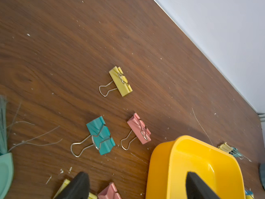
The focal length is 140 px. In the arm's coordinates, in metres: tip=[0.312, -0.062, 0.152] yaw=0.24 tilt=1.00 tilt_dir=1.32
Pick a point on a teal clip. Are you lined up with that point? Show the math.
Teal clip: pixel (101, 135)
Going straight down, the gripper lands at: (79, 162)
Error right in the image ≈ 0.024 m
Error up in the image ≈ 0.034 m
Image right, in the arm's axes = (cos(yaw), sin(yaw)) = (cos(0.24), sin(0.24)) = (0.971, 0.238)
Image up, in the arm's axes = (-sin(yaw), cos(yaw)) = (-0.238, 0.971)
Move = error right × image right + error up × image up = 0.024 × (0.971, 0.238) + 0.034 × (-0.238, 0.971) = (0.015, 0.039) m
New position = tip + move = (0.312, -0.062) + (0.015, 0.039) = (0.327, -0.023) m
Length of the move = √(0.015² + 0.039²) = 0.042 m
Lined up (within 0.02 m)? 0.042 ≥ 0.02, so no
